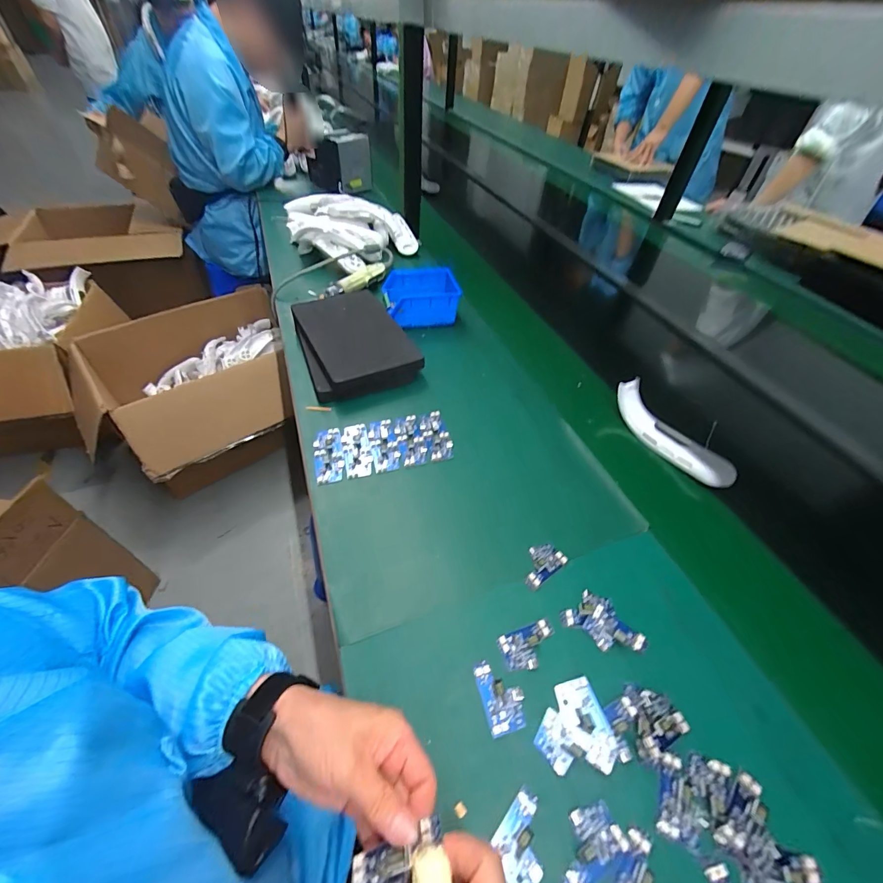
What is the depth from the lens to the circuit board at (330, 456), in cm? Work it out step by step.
Edges: (324, 430), (331, 484)
Actual size across the view ≈ 7.4 cm
Size in the image = √((331 − 324)² + (484 − 430)²) = 54 px
Focal length ≈ 380 px
Distance from the camera = focal length × actual size / size in the image = 380 × 7.4 / 54 = 52.1 cm
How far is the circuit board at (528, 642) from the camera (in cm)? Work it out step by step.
Edges: (501, 653), (553, 632)
Actual size across the view ≈ 5.6 cm
Size in the image = √((553 − 501)² + (653 − 632)²) = 56 px
Distance from the camera = focal length × actual size / size in the image = 380 × 5.6 / 56 = 38.0 cm
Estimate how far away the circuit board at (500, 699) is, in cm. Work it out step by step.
Edges: (483, 660), (505, 736)
Actual size across the view ≈ 7.2 cm
Size in the image = √((505 − 483)² + (736 − 660)²) = 79 px
Distance from the camera = focal length × actual size / size in the image = 380 × 7.2 / 79 = 34.6 cm
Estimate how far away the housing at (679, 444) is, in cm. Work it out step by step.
Edges: (617, 386), (729, 487)
Actual size across the view ≈ 22.6 cm
Size in the image = √((729 − 617)² + (487 − 386)²) = 151 px
Distance from the camera = focal length × actual size / size in the image = 380 × 22.6 / 151 = 56.9 cm
